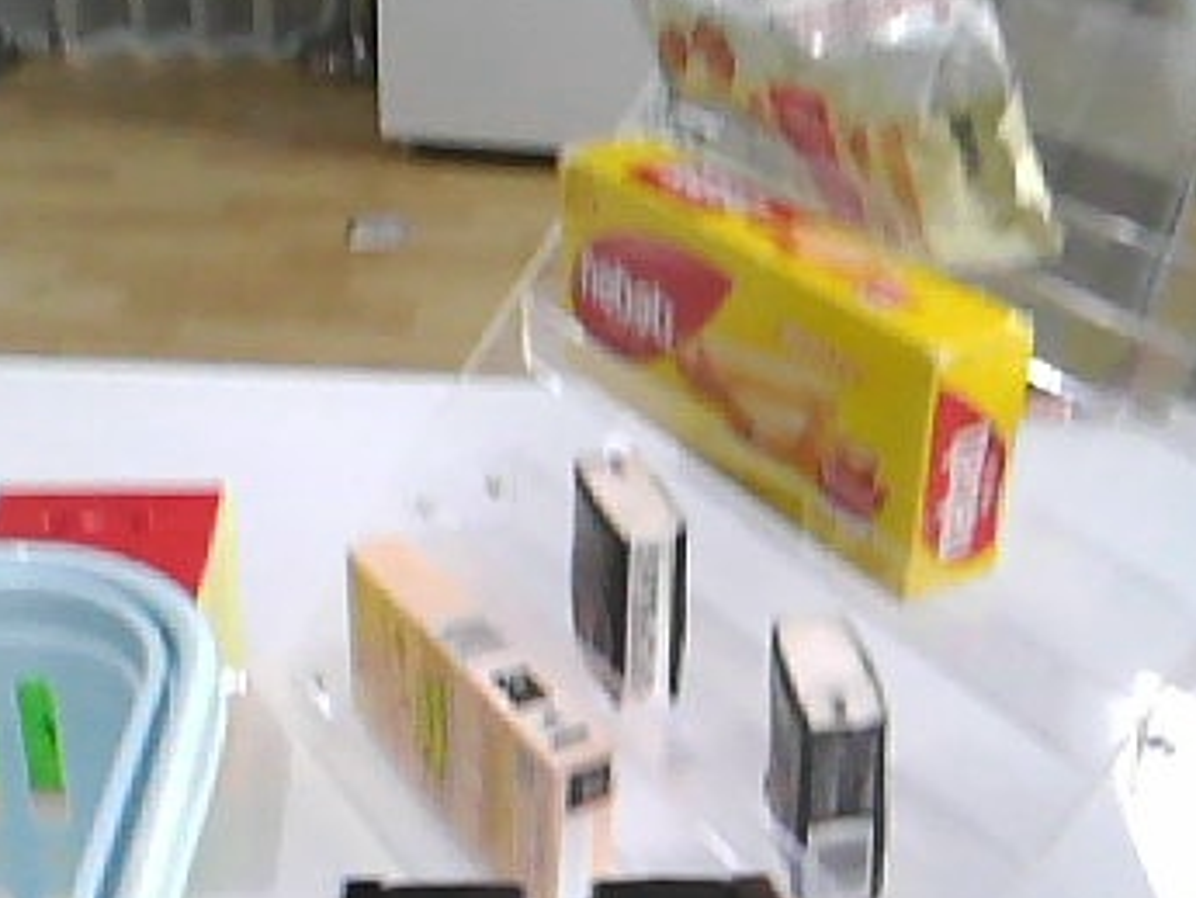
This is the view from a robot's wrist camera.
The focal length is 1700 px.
> How wide should I open the fingers to get around the yellow box at [819, 362]? No need to be exact.
The yellow box at [819, 362]: about 9 centimeters.
> At what distance from the camera does the yellow box at [819, 362] appear? No need to be exact.
Roughly 51 centimeters from the viewpoint.
